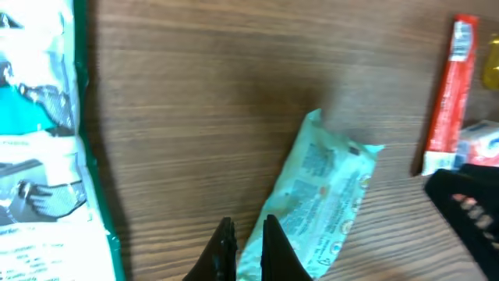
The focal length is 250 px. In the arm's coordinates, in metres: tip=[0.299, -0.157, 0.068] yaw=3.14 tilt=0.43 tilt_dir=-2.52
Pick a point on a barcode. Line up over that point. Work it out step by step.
Barcode: pixel (463, 32)
Going straight down, the gripper lands at: (206, 167)
Error right in the picture ~ 0.224 m
Error up in the picture ~ 0.101 m
Picture right, in the arm's axes = (cos(yaw), sin(yaw)) = (cos(3.14), sin(3.14)) = (-1.000, 0.002)
Picture up, in the arm's axes = (-sin(yaw), cos(yaw)) = (-0.002, -1.000)
Move = error right * picture right + error up * picture up = 0.224 * (-1.000, 0.002) + 0.101 * (-0.002, -1.000) = (-0.224, -0.101) m
Goal = tip + move = (0.299, -0.157) + (-0.224, -0.101) = (0.075, -0.258) m
Length of the move = sqrt((-0.224)**2 + (-0.101)**2) = 0.246 m
Already lined up (within 0.02 m)? 0.246 >= 0.02, so no
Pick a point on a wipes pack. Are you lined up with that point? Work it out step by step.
Wipes pack: pixel (316, 197)
Going straight down, the gripper lands at: (206, 167)
Error right in the picture ~ 0.070 m
Error up in the picture ~ -0.022 m
Picture right, in the arm's axes = (cos(yaw), sin(yaw)) = (cos(3.14), sin(3.14)) = (-1.000, 0.002)
Picture up, in the arm's axes = (-sin(yaw), cos(yaw)) = (-0.002, -1.000)
Move = error right * picture right + error up * picture up = 0.070 * (-1.000, 0.002) + (-0.022) * (-0.002, -1.000) = (-0.070, 0.022) m
Goal = tip + move = (0.299, -0.157) + (-0.070, 0.022) = (0.229, -0.135) m
Length of the move = sqrt((-0.070)**2 + 0.022**2) = 0.073 m
Lined up (within 0.02 m)? 0.073 >= 0.02, so no
